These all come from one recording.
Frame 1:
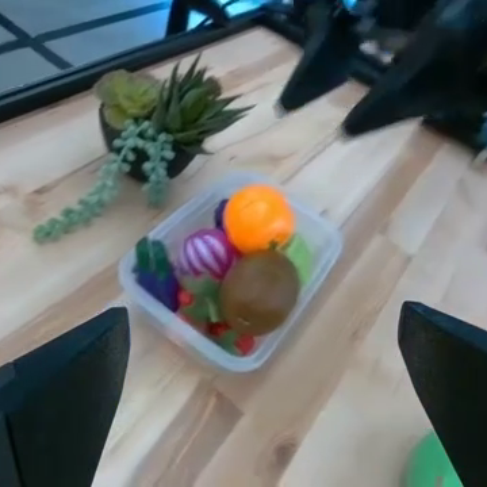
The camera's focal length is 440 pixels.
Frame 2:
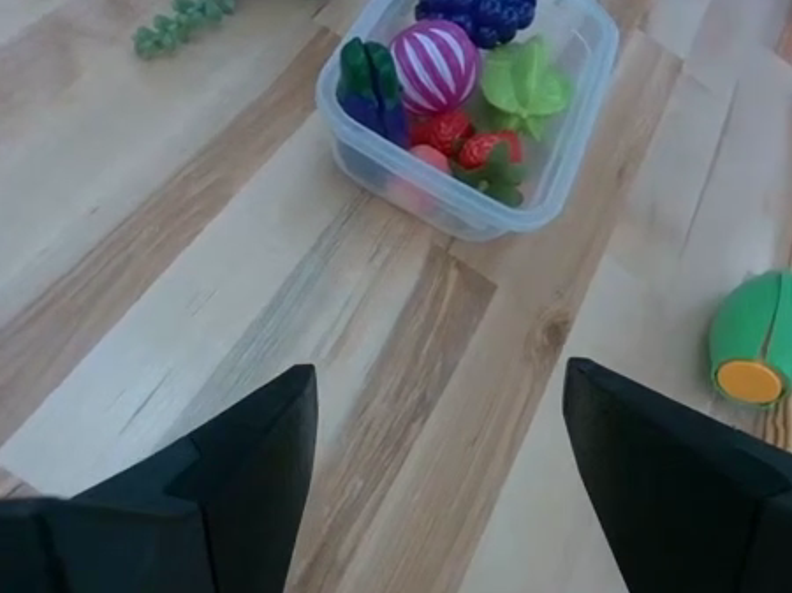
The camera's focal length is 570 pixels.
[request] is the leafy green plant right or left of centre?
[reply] right
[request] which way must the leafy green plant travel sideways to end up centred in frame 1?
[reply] right
